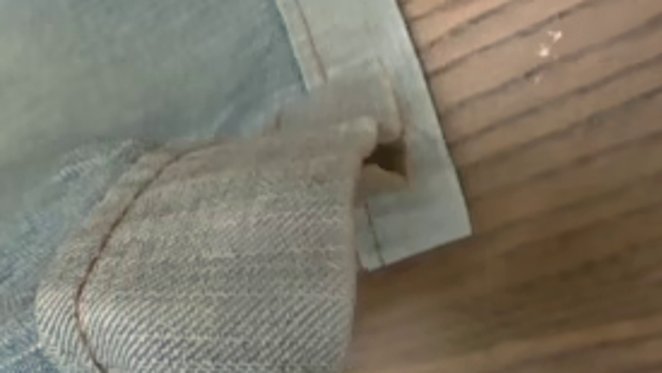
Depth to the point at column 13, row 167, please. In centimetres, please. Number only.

26.5

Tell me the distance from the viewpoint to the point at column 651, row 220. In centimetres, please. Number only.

23.0

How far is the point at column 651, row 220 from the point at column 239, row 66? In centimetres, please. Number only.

12.8

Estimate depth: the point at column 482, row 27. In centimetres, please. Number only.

23.6

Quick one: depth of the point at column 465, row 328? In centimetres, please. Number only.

24.2

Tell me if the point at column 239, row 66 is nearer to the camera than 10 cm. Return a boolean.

False

